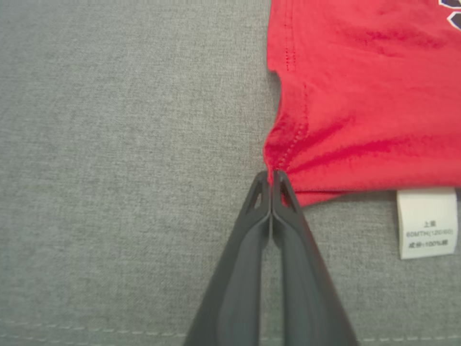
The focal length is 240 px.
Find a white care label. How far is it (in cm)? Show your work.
Pixel: (428, 221)
Edge pixels: (426, 188), (430, 257)
Apparent span = √((430 − 426)² + (257 − 188)²) = 69 px
Actual span ≈ 3.1 cm
Distance from the camera = focal length × actual span / apparent span = 240 × 3.1 / 69 = 10.8 cm
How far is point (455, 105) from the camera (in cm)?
13.0
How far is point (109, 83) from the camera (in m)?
0.135
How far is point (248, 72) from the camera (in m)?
0.141
